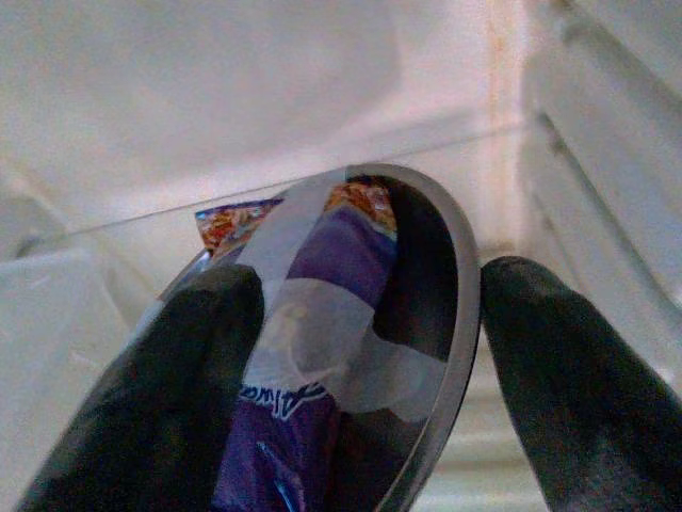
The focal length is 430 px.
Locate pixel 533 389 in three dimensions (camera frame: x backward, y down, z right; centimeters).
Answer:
(-7.5, 2.4, 3.4)

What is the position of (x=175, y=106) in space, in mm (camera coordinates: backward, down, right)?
(-297, -101, -116)

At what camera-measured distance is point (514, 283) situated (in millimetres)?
86

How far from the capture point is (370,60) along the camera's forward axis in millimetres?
265

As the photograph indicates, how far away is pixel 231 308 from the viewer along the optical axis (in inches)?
3.28

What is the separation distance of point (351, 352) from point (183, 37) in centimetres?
23.4

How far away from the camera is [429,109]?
0.29 metres

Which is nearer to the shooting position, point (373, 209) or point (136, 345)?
point (136, 345)

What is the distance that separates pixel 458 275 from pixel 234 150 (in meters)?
0.26

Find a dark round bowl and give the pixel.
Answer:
(432, 321)

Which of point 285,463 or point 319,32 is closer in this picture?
point 285,463

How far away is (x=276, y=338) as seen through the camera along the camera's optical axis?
11.5 centimetres

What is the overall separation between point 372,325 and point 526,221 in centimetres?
23.9

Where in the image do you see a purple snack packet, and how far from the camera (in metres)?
(310,363), 0.112 metres

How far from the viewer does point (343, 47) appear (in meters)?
0.26

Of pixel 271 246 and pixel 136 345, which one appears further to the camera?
pixel 271 246

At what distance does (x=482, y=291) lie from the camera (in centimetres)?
9.9

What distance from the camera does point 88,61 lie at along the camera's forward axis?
27.7cm

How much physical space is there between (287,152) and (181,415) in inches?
10.96
